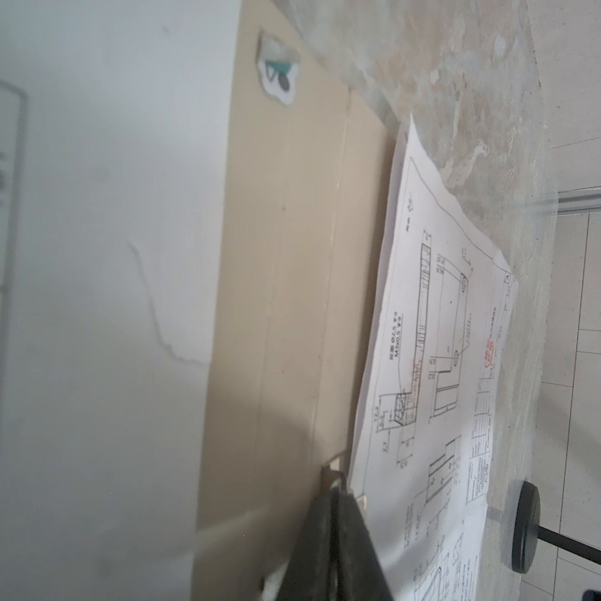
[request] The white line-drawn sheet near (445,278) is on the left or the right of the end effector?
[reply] Right.
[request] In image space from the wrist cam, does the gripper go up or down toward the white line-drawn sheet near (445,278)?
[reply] Up.
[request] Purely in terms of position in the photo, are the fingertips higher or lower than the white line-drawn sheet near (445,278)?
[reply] Lower.
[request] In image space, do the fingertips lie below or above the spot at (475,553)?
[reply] Above.
